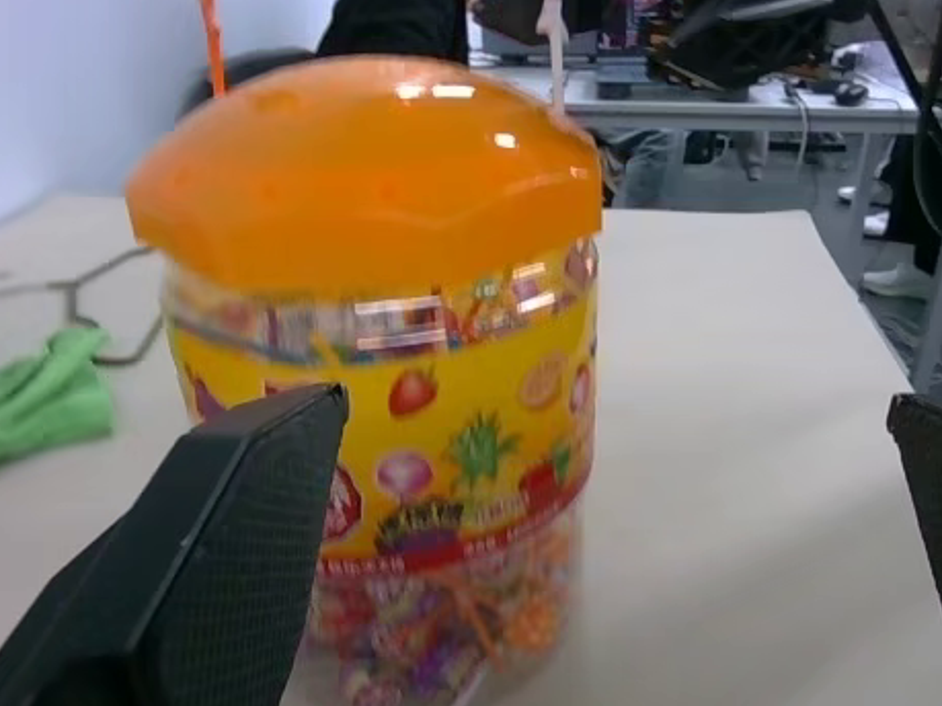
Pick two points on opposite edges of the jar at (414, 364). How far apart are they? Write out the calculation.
Actual size ~ 20.8 cm
Edges: (327, 61), (508, 686)
Apparent size = sqrt((508 - 327)**2 + (686 - 61)**2) = 651 px
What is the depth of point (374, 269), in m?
0.197
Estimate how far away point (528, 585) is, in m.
0.255
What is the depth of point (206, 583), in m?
0.063
